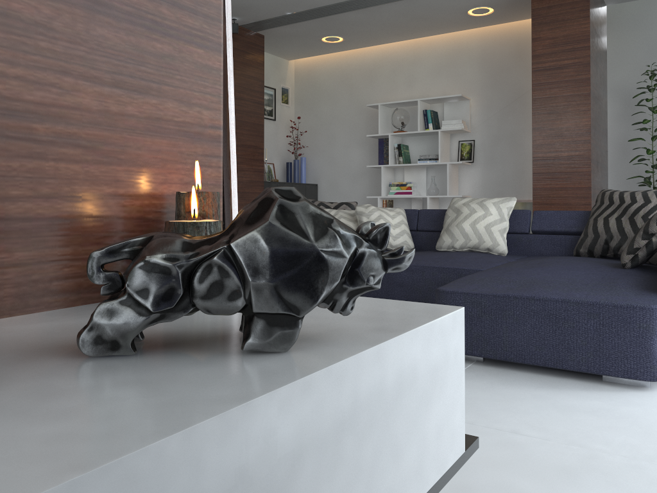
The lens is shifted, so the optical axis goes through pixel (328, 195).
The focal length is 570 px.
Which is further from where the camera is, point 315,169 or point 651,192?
point 315,169

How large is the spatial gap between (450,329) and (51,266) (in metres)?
0.50

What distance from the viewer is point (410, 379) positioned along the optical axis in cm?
60

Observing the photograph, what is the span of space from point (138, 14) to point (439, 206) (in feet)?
19.2

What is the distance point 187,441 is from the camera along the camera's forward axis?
1.09 feet

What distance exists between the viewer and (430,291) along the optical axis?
10.7 ft

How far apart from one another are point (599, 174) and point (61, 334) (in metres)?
5.09

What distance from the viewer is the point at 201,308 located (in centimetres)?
50

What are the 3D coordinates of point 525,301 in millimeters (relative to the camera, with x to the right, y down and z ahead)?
(746, 400, 2151)

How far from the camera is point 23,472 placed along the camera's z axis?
28 centimetres

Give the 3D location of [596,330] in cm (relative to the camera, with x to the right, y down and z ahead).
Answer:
(95, 48, 202)

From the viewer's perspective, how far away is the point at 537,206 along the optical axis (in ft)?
15.6

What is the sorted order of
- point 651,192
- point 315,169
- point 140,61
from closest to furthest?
1. point 140,61
2. point 651,192
3. point 315,169

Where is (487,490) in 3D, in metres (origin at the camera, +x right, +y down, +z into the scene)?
(0.36, 0.66, 1.27)

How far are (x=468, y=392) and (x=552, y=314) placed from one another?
456 mm

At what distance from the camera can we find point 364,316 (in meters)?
0.67

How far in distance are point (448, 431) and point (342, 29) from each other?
588cm

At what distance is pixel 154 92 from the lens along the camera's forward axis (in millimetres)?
851

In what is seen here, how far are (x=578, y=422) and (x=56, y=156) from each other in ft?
5.26

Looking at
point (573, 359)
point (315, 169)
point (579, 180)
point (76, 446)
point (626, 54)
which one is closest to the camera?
point (76, 446)

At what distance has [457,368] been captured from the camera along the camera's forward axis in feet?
2.34

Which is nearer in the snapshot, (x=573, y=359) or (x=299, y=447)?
(x=299, y=447)
